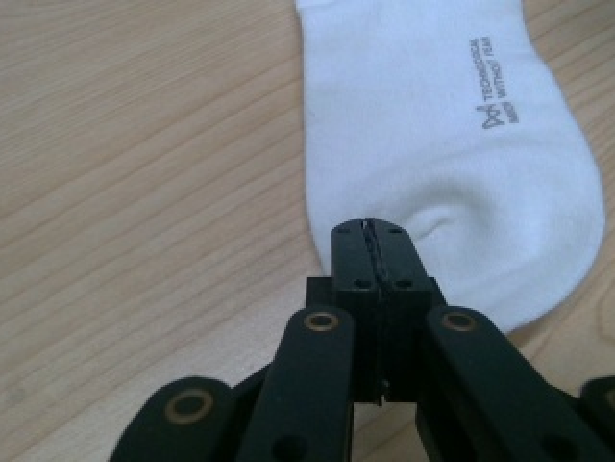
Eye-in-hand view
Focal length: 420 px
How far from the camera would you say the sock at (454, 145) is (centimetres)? Around 11.8 centimetres
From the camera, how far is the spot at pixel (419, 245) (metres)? Around 0.100 metres
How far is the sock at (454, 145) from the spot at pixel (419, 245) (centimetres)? Around 3.6 centimetres
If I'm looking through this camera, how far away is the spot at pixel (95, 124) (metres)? Around 0.156 metres
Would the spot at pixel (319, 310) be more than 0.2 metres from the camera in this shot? No
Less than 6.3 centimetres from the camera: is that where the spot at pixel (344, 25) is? No
